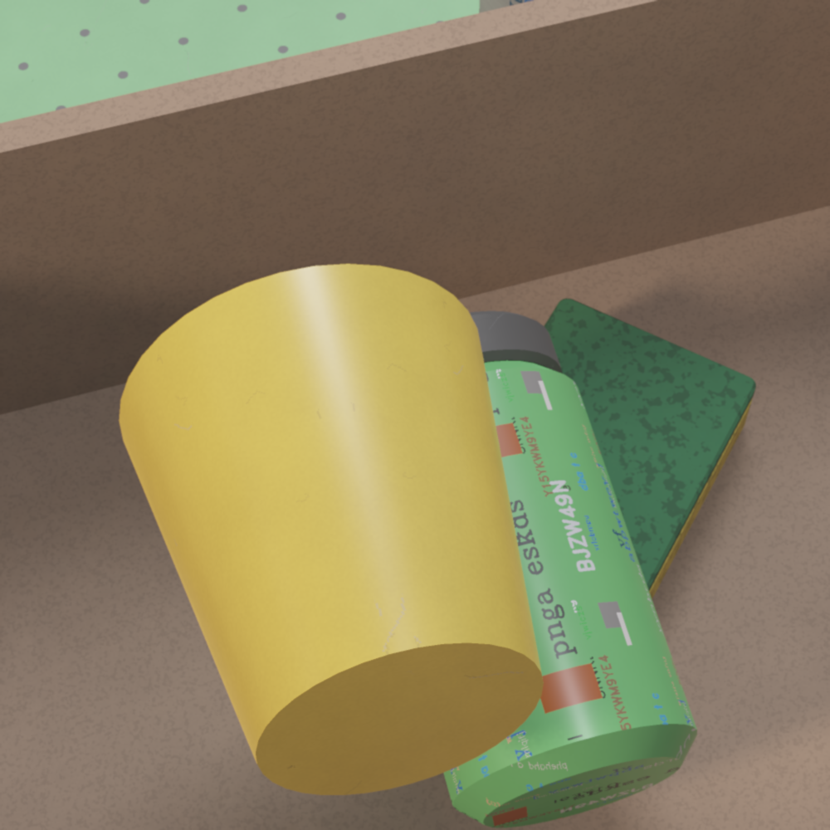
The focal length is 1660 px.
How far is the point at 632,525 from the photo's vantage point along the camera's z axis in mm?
467

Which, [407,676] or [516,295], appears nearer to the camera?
[407,676]

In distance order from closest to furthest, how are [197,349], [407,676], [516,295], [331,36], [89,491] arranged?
[407,676]
[197,349]
[89,491]
[516,295]
[331,36]

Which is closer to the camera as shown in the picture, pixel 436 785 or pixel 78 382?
pixel 436 785

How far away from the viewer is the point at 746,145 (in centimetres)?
51.1

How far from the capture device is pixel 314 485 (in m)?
0.33

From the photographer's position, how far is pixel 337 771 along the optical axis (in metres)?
0.35

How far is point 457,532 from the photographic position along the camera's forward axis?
0.33 meters

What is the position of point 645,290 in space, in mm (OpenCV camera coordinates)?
(75, -40, 537)

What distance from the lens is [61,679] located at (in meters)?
0.47

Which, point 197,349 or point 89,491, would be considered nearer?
point 197,349

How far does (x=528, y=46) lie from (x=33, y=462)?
0.647ft

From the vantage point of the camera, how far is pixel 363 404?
1.109 feet

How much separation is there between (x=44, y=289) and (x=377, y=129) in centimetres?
10.6

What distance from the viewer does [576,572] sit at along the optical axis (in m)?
0.40

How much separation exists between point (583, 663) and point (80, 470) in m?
0.19

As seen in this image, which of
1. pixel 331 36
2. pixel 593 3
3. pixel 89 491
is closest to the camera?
pixel 593 3

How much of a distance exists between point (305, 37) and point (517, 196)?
14.2 centimetres

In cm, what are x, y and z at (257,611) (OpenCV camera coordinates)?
(-3.1, 3.9, 32.5)

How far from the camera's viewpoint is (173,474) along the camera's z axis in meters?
0.35

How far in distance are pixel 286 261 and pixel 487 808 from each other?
17.9 cm

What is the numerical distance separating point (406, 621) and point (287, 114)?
0.575ft

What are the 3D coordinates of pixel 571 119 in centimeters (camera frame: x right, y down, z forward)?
(4.5, -8.5, 47.5)
